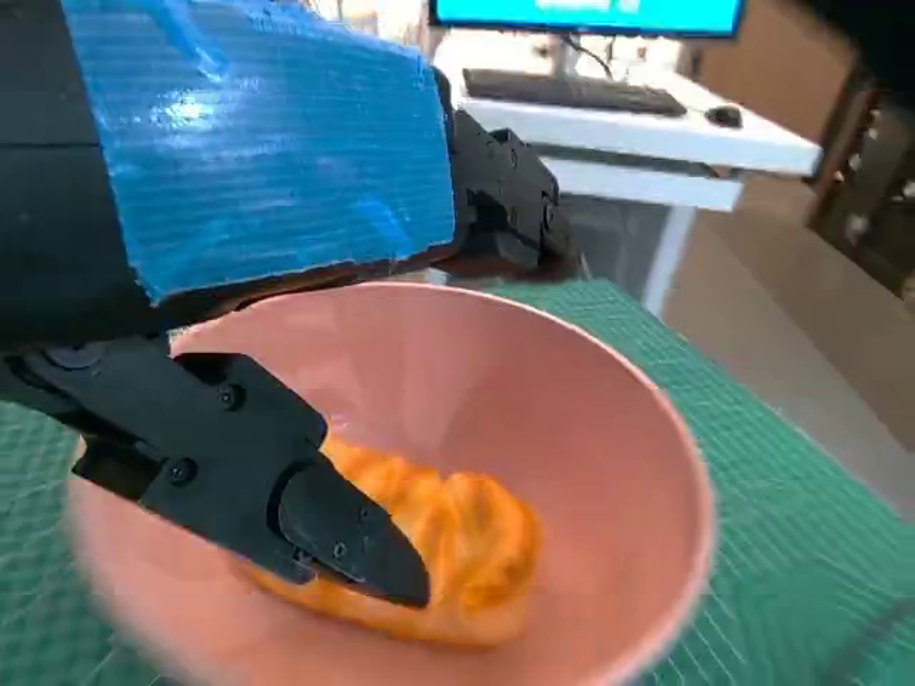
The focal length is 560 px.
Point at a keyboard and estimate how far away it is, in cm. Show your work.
Location: (572, 93)
Edges: (465, 82), (676, 100)
Size in pixels = √((676 - 465)² + (100 - 82)²) = 212 px
Physical size ≈ 39.8 cm
Distance from the camera = focal length · physical size / size in pixels = 560 · 39.8 / 212 = 105.1 cm
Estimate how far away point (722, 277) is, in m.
2.17
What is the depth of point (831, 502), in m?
0.30
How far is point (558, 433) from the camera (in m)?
0.25
